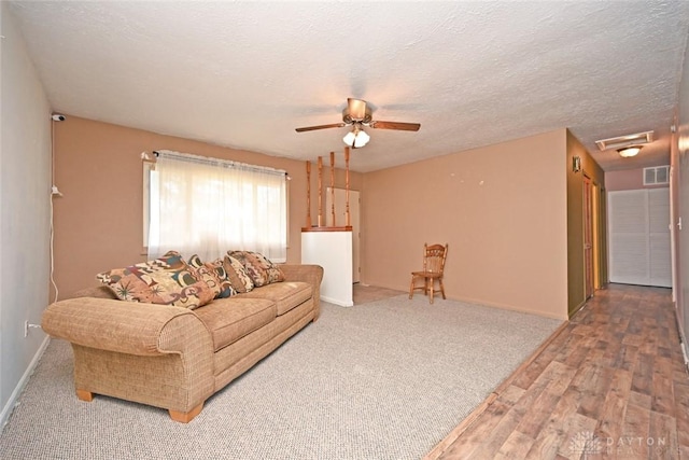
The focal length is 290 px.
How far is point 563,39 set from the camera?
187cm

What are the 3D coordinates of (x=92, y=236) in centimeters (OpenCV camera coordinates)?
(-273, 7, 318)

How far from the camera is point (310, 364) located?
227 centimetres

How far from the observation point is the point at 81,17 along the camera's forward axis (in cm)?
168

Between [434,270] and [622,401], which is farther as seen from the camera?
[434,270]

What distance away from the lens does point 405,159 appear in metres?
5.04

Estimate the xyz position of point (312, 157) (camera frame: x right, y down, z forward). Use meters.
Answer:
(-0.53, -1.20, 4.89)

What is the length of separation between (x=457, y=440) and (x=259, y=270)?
2.29m

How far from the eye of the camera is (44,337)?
8.50 feet

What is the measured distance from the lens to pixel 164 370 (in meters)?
1.58

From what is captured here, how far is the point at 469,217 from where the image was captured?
14.5 feet

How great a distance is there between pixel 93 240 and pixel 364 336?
3.08 m

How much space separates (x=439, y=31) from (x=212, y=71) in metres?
1.64

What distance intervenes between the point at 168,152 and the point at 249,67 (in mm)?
2055

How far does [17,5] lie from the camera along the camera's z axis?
1594 mm

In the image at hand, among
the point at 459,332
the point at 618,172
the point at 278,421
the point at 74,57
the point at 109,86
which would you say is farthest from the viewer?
the point at 618,172

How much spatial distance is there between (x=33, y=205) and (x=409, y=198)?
466cm

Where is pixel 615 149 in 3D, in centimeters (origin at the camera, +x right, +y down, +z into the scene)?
(397, -118, 431)

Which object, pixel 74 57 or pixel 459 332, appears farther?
pixel 459 332

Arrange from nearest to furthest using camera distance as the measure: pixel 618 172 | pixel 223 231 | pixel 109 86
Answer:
pixel 109 86 < pixel 223 231 < pixel 618 172

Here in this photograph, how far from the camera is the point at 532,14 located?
1.65 meters

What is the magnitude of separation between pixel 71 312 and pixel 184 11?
1.74 meters
